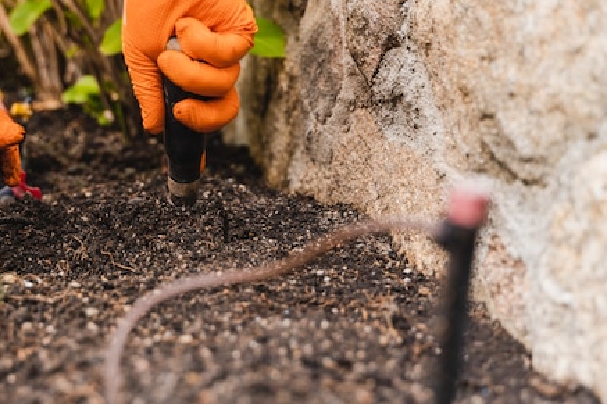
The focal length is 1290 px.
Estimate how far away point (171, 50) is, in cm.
102.4
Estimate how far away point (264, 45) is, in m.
1.195
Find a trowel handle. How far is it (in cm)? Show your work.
Location: (181, 145)
Opposite edges: (170, 39), (188, 204)
Size in pixels = sqrt((188 - 170)**2 + (204 - 39)**2) = 166 px
Actual size ~ 13.8 cm
Distance = focal length * actual size / size in pixels = 1290 * 13.8 / 166 = 107.2 cm
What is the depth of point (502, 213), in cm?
86.6
